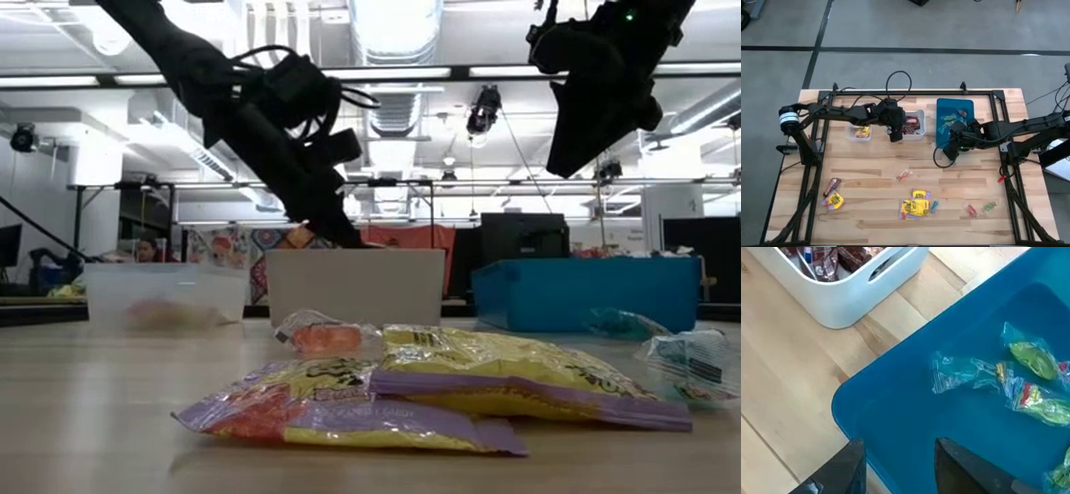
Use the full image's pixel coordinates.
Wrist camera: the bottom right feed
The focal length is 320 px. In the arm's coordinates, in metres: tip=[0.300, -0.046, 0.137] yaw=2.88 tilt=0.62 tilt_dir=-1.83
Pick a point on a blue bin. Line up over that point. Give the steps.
Blue bin: pixel (890, 412)
Spot straight below the gripper: (892, 471)
Offset right in the image ≈ -0.002 m
Offset up in the image ≈ 0.048 m
Image right, in the arm's axes = (cos(yaw), sin(yaw)) = (cos(2.88), sin(2.88)) = (-0.966, 0.259)
Image up, in the arm's axes = (-sin(yaw), cos(yaw)) = (-0.259, -0.966)
Move = offset right × image right + offset up × image up = -0.002 × (-0.966, 0.259) + 0.048 × (-0.259, -0.966) = (-0.011, -0.047) m
Target = tip + move = (0.300, -0.046) + (-0.011, -0.047) = (0.289, -0.093) m
Length of the move = √((-0.011)² + (-0.047)²) = 0.048 m
Lined up before moving (within 0.02 m)? 0.048 ≥ 0.02, so no
